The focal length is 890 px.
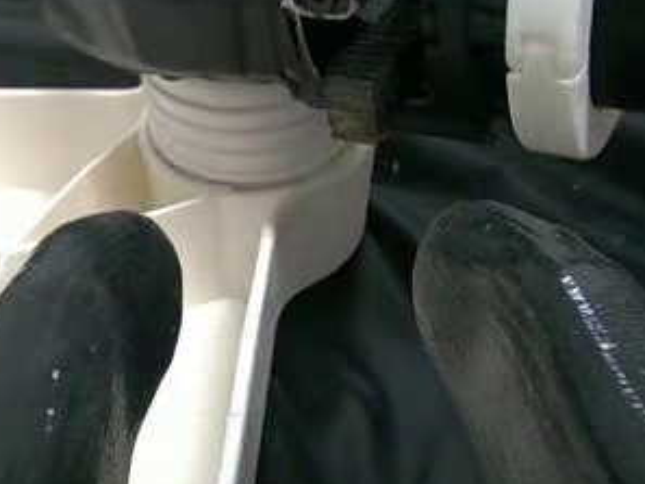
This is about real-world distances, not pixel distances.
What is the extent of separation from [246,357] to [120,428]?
84 mm

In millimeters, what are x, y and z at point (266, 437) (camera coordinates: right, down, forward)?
(-12, 42, 190)

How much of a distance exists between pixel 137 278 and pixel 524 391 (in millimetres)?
39

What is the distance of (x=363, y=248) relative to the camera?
0.742 feet

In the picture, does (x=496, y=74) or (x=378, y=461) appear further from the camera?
(x=378, y=461)

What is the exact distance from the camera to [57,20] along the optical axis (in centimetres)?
16.8

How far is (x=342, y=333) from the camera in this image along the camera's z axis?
209 millimetres

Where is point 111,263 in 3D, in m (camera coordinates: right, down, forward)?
(-0.021, 0.002, 0.085)

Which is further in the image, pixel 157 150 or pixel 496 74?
pixel 157 150

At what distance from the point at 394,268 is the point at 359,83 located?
0.10 meters

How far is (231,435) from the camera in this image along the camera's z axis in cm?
14.9

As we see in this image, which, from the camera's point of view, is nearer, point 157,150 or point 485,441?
point 485,441

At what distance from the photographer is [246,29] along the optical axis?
0.462ft

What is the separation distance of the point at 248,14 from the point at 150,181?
0.07 meters

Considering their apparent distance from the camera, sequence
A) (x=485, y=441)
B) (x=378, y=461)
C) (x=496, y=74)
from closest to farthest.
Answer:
1. (x=485, y=441)
2. (x=496, y=74)
3. (x=378, y=461)

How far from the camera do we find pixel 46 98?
204mm

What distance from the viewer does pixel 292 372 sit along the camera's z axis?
0.661 ft

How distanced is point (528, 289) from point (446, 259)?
0.02 m

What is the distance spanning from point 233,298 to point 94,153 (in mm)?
51

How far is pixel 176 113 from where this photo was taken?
18.2 centimetres

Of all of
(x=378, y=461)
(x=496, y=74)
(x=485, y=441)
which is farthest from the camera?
(x=378, y=461)

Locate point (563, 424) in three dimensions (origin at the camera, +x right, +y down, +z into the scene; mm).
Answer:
(18, 13, 67)

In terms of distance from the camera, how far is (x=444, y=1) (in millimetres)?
127
